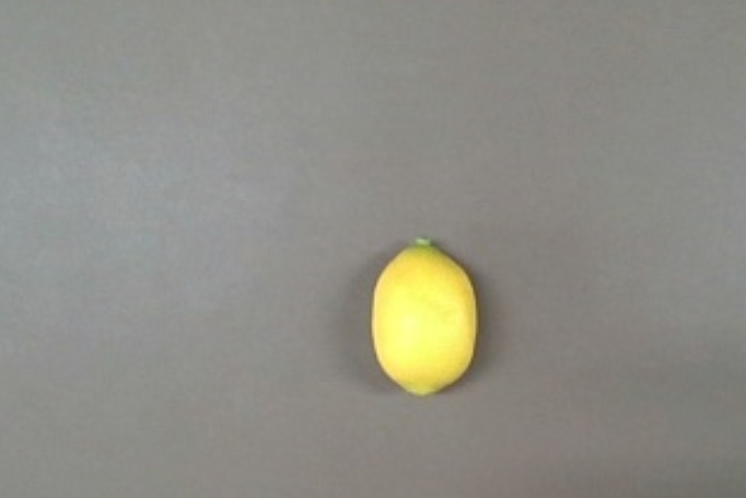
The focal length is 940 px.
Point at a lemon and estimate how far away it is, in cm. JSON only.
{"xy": [423, 298], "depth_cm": 53.6}
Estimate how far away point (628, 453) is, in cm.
60.6
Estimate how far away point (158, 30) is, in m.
0.578
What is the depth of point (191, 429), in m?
0.601
